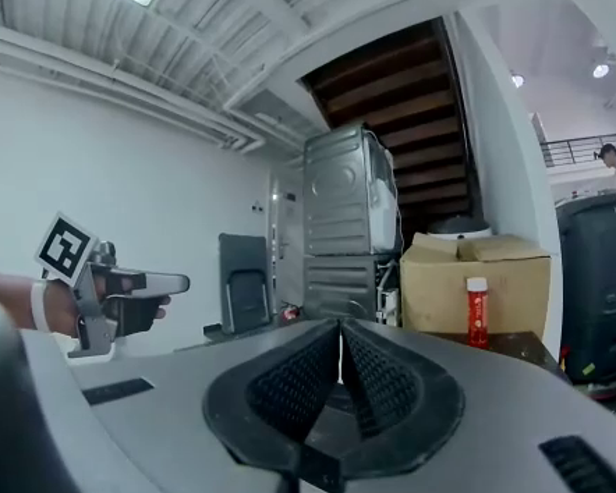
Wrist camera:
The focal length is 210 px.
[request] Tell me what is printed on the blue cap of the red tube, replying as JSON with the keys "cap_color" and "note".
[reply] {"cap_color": "white", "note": "The red tube's cap is white, not blue, and no print can be made out on it."}
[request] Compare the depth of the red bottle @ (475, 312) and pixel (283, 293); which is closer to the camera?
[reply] It looks like the red bottle @ (475, 312) is nearer.
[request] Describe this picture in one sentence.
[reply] A wide-angle view past black gripper fingers shows a white-walled room with stacked grey metal appliances, an open cardboard box, a red tube with a white cap, and an arm at the left wearing a device with a black-and-white marker.
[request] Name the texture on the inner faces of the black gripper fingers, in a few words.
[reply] A fine, bumpy grid
